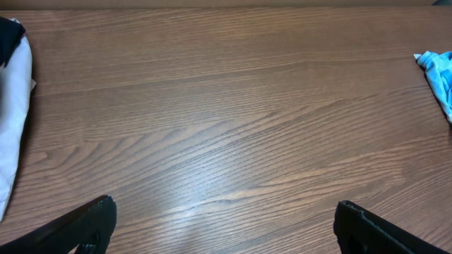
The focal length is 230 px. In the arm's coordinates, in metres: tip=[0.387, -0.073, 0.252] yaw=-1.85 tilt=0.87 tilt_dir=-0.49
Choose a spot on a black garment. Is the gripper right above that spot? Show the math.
Black garment: pixel (11, 28)
Where the gripper would land: (181, 216)
Offset right in the picture ~ -0.254 m
Offset up in the picture ~ 0.237 m
Picture right, in the arm's axes = (cos(yaw), sin(yaw)) = (cos(-1.85), sin(-1.85)) = (-0.276, -0.961)
Picture up, in the arm's axes = (-sin(yaw), cos(yaw)) = (0.961, -0.276)
Move = offset right * picture right + offset up * picture up = -0.254 * (-0.276, -0.961) + 0.237 * (0.961, -0.276) = (0.298, 0.179) m
Target = tip + move = (0.387, -0.073) + (0.298, 0.179) = (0.685, 0.106) m
Length of the move = sqrt(0.298**2 + 0.179**2) = 0.348 m
Lined up (within 0.02 m)? 0.348 >= 0.02, so no
